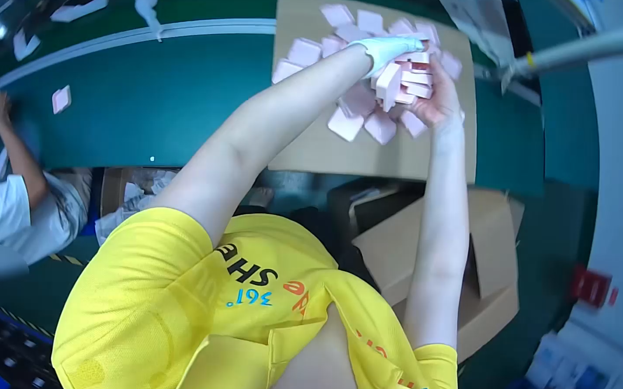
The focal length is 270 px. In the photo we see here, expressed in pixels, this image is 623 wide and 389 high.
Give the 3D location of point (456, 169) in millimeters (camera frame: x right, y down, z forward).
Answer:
(203, -36, 337)

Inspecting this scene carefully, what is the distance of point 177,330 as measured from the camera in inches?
5.11

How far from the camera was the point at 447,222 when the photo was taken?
32.2 centimetres

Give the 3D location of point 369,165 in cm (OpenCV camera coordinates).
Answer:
(12.1, -6.0, 55.5)

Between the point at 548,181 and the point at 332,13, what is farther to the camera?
the point at 548,181

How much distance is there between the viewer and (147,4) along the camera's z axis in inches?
16.47

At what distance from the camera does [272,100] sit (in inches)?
10.58

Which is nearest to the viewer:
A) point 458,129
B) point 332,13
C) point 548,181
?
point 458,129

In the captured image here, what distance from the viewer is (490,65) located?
1.943 feet

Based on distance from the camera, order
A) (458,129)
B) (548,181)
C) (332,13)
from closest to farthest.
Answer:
(458,129) < (332,13) < (548,181)

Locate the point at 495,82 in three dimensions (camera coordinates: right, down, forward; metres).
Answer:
(0.520, -0.318, 0.577)

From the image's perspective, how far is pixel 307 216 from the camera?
3.012 ft

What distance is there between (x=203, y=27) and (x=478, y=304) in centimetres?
116.0

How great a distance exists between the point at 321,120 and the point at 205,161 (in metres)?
0.328

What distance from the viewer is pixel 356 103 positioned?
52.5 centimetres

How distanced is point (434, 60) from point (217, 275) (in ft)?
1.322

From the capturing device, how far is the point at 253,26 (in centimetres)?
49.6

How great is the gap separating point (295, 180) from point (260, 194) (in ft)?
0.584

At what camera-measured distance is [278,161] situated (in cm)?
52.8

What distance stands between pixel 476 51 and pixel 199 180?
31.35 inches

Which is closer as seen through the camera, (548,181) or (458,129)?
(458,129)

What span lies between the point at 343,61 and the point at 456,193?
22.6 centimetres
